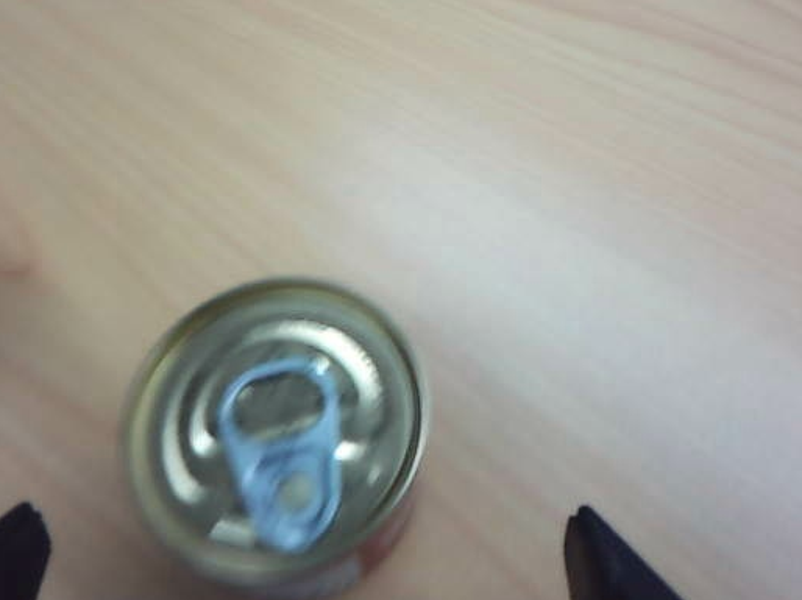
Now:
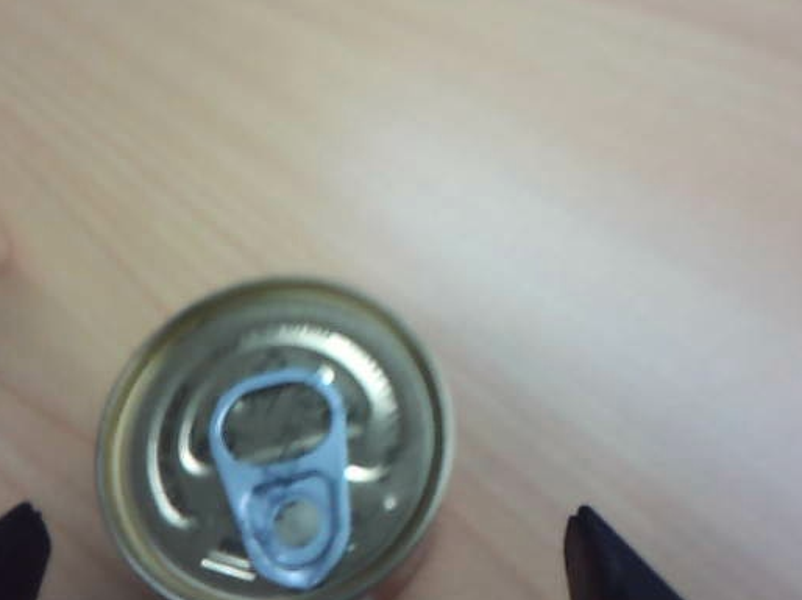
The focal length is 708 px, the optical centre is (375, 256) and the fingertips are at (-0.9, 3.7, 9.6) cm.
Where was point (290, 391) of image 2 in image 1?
[289, 379]
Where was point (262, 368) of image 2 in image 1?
[266, 358]
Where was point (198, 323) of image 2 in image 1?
[207, 320]
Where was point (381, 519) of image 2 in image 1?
[366, 490]
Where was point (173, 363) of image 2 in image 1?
[187, 356]
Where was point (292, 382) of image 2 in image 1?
[291, 371]
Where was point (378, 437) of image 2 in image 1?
[364, 419]
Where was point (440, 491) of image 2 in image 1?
[416, 465]
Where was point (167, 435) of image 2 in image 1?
[183, 419]
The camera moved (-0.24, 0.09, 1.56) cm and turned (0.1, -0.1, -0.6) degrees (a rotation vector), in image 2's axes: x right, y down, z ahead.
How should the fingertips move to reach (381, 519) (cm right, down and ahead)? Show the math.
In image 1: (366, 490)
Lens distortion: small
With the camera's turn undone = (366, 490) rotated by (-0.1, 0.1, 0.6) degrees = (365, 491)
Disparity in y = 491 - 519 = -28 px
Pixels from centre = 491 - 256 = 235 px
Depth = (focal length · move down - pixels from centre · move ahead) / disparity = (708 · 0.09 - 235 · 1.56) / (-28) = (63.72 - 366.6) / (-28) = -302.88 / (-28) = 10.8 cm
Right of the camera = (x - centre x) · depth / focal length = (381 - 375) · 10.8 / 708 = 0.1 cm
Down from the camera = (y - centre y) · depth / focal length = (519 - 256) · 10.8 / 708 = 4.0 cm
Offset = (right, down, depth) - fingertips = (0.1, 4.0, 10.8) - (-0.9, 3.7, 9.6) = (1.0, 0.3, 1.2) cm
Would the fingertips close on that exact spot? maybe
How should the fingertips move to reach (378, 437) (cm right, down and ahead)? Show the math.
In image 1: (364, 419)
Lens distortion: small
With the camera's turn undone = (364, 419) rotated by (-0.1, 0.1, 0.6) degrees = (364, 420)
Disparity in y = 420 - 437 = -17 px
Pixels from centre = 420 - 256 = 164 px
Depth = (focal length · move down - pixels from centre · move ahead) / disparity = (708 · 0.09 - 164 · 1.56) / (-17) = (63.72 - 255.84) / (-17) = -192.12 / (-17) = 11.3 cm
Right of the camera = (x - centre x) · depth / focal length = (378 - 375) · 11.3 / 708 = 0.0 cm
Down from the camera = (y - centre y) · depth / focal length = (437 - 256) · 11.3 / 708 = 2.9 cm
Offset = (right, down, depth) - fingertips = (0.0, 2.9, 11.3) - (-0.9, 3.7, 9.6) = (0.9, -0.8, 1.7) cm
Would the fingertips close on that exact spot? no
